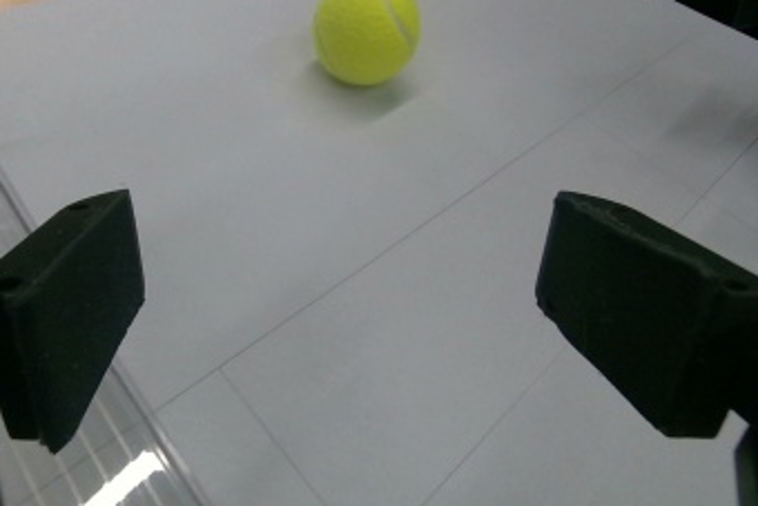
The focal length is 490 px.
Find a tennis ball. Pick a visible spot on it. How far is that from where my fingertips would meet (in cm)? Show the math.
Where the fingertips would meet: pixel (331, 237), depth ≈ 10.8 cm
Tennis ball: pixel (366, 25), depth ≈ 27.6 cm
Forward = object depth − fingertip depth = 27.6 − 10.8 = 16.8 cm
Right of the fingertips ≈ 2.8 cm
Down from the fingertips ≈ -12.9 cm
Straight-line distance = √(forward² + right² + down²) = √(16.8² + 2.8² + (-12.9)²) = 21.4 cm
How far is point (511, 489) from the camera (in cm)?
19.1
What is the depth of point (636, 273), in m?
0.08
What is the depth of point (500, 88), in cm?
34.8
